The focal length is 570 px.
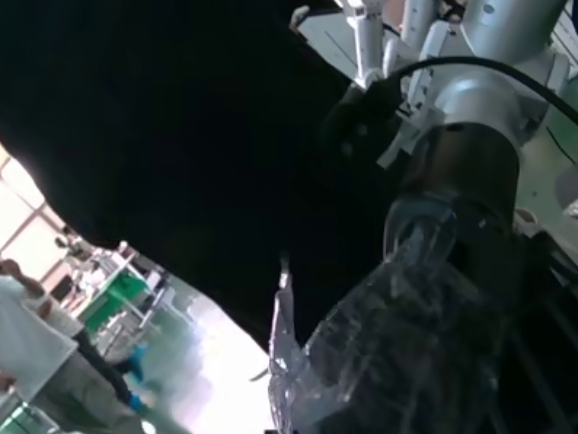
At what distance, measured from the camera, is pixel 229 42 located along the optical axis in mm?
671

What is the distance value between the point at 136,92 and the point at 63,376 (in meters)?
2.622

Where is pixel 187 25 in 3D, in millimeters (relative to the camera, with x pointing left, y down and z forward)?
(118, -220, 655)

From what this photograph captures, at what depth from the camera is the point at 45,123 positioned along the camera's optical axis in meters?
0.671

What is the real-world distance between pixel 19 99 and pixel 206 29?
0.240 meters

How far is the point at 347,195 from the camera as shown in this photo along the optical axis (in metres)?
0.727

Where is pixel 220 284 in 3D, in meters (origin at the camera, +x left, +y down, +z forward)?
(0.092, 0.090, 0.753)

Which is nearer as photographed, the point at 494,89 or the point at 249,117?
the point at 494,89

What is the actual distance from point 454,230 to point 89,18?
0.496 m

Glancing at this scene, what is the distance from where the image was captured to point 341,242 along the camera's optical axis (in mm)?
732

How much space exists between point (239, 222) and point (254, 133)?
112mm

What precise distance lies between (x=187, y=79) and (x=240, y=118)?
0.077m

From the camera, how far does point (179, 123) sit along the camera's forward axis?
0.664 meters

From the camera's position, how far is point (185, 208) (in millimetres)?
708

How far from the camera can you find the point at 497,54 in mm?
438

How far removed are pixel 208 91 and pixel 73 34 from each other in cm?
16.6

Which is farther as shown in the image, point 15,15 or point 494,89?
point 15,15

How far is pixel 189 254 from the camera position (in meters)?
0.735

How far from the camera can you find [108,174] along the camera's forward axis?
0.687 meters

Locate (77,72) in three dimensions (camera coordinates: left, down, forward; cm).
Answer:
(24.3, -16.7, 64.5)

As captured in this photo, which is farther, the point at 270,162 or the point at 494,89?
the point at 270,162
